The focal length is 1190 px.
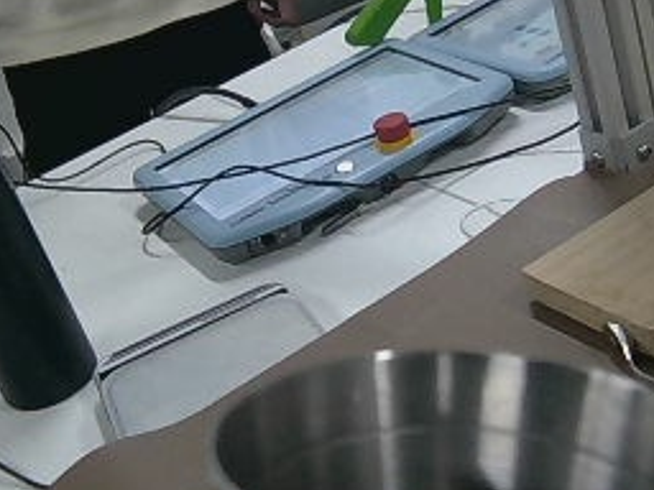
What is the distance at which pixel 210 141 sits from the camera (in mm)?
1090

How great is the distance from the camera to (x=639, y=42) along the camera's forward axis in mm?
627

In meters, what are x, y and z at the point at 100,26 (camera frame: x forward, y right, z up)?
(1.453, -0.277, 0.268)

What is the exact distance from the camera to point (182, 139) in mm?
1188

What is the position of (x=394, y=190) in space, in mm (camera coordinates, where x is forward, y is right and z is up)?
(954, 55, 44)

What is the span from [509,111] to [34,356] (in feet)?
1.49

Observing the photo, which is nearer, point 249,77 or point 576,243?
point 576,243

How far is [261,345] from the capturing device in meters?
0.75

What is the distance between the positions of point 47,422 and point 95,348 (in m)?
0.08

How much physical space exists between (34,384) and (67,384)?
0.02 meters

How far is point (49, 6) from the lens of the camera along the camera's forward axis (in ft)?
4.74

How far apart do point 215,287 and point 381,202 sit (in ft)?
0.49

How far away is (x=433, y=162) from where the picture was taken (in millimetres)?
969

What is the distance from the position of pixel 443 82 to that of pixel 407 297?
1.505ft

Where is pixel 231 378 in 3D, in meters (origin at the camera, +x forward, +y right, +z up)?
(0.730, -0.058, -0.082)

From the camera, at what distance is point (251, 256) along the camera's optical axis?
929 mm

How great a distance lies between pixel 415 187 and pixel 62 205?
37.7cm

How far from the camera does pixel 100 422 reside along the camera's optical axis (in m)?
0.78

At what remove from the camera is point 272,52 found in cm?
160.0
